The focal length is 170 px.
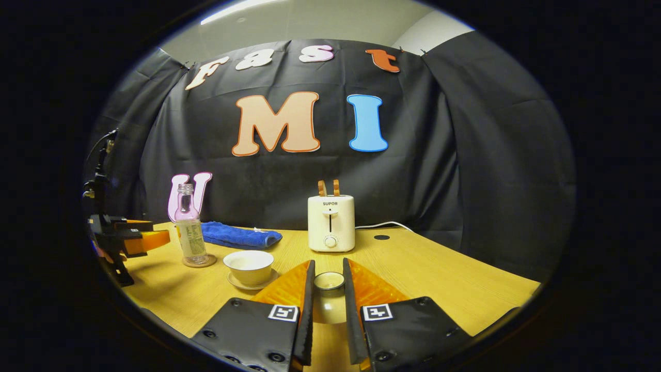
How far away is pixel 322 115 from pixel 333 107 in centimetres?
7.5

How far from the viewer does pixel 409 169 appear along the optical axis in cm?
70.8

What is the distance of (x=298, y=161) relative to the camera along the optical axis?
706 mm

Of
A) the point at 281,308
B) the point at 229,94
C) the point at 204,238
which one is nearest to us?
the point at 281,308

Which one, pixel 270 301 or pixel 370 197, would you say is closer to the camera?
pixel 270 301

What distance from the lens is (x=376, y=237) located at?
586 millimetres

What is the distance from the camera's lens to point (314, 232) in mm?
455

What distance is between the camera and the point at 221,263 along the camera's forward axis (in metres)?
0.30

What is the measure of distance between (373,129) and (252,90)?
0.66m

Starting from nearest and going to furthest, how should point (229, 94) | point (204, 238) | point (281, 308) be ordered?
point (281, 308) < point (204, 238) < point (229, 94)

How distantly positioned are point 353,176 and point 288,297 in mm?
679

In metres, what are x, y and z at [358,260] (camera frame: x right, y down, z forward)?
(0.067, 0.202, 0.378)

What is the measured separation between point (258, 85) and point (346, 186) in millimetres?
753

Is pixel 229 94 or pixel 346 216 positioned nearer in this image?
pixel 346 216

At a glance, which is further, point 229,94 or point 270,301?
point 229,94

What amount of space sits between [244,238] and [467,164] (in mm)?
945

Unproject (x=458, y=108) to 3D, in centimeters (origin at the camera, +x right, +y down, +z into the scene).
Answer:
(65.0, -47.1, 56.4)

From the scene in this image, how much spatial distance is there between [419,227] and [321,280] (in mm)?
780

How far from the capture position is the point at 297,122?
673 mm

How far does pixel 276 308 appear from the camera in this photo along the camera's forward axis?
2.38 inches

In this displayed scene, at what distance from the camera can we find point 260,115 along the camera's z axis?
643 millimetres

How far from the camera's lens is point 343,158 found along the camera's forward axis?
722 millimetres

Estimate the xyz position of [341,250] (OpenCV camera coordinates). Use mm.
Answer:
(29, 192, 430)
